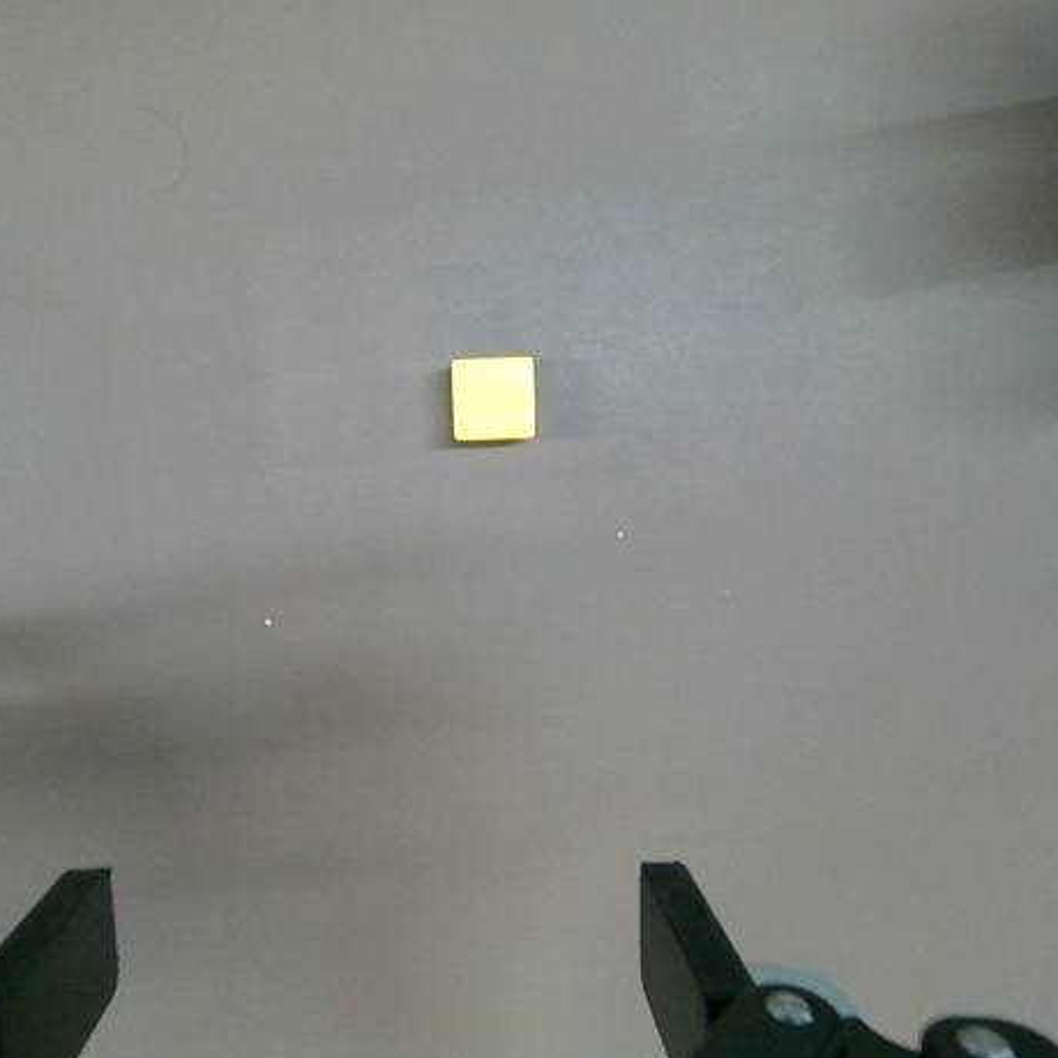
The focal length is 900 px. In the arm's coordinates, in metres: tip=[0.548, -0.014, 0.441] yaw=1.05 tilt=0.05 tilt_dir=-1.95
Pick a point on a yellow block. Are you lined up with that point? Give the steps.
Yellow block: pixel (489, 386)
Where the gripper would land: (447, 564)
Offset right in the picture ≈ 0.028 m
Offset up in the picture ≈ 0.115 m
Picture right, in the arm's axes = (cos(yaw), sin(yaw)) = (cos(1.05), sin(1.05)) = (0.498, 0.867)
Picture up, in the arm's axes = (-sin(yaw), cos(yaw)) = (-0.867, 0.498)
Move = offset right × picture right + offset up × picture up = 0.028 × (0.498, 0.867) + 0.115 × (-0.867, 0.498) = (-0.086, 0.082) m
New position = tip + move = (0.548, -0.014) + (-0.086, 0.082) = (0.462, 0.068) m
Distance to move = √((-0.086)² + 0.082²) = 0.119 m
Lined up (within 0.02 m)? 0.119 ≥ 0.02, so no
